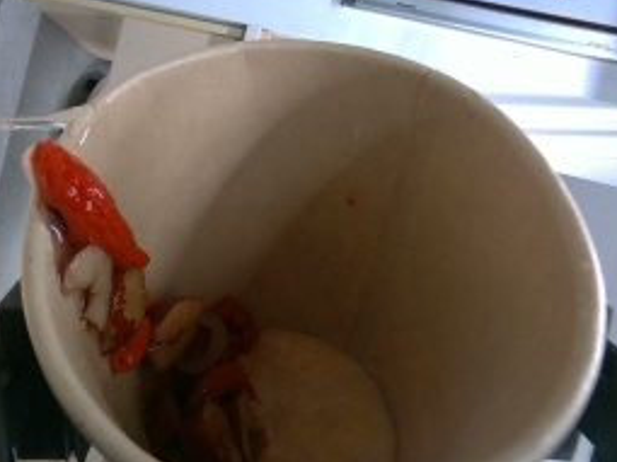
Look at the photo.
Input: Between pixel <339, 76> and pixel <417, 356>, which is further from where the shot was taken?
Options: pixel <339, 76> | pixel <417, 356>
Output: pixel <417, 356>
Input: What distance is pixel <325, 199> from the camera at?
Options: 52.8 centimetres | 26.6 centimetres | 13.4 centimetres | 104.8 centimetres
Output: 13.4 centimetres
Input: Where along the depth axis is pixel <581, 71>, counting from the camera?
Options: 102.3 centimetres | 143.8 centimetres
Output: 143.8 centimetres
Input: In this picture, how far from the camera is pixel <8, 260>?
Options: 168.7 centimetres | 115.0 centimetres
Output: 168.7 centimetres
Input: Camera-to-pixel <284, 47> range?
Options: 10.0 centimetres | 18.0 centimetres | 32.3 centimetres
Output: 10.0 centimetres
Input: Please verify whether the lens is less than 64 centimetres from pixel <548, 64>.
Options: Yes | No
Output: No
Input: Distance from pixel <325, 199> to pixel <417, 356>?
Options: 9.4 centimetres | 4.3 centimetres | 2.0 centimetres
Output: 4.3 centimetres
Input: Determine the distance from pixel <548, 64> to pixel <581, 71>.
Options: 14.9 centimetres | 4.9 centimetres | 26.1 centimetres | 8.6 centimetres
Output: 8.6 centimetres
